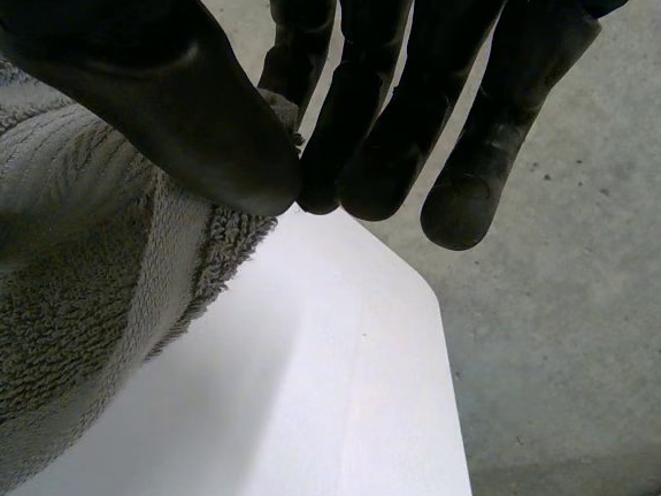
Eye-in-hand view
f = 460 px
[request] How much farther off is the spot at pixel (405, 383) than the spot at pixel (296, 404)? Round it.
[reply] Looks like 4 in.
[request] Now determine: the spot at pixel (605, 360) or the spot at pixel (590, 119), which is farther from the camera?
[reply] The spot at pixel (605, 360) is the farther one.
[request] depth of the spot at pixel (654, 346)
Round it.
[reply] Around 27 in.
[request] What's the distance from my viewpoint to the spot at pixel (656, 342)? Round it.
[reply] The camera is 27 in from the spot at pixel (656, 342).
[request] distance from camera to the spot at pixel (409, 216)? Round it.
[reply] 26 in.
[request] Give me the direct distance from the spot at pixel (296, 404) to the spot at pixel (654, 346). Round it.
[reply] 25 in
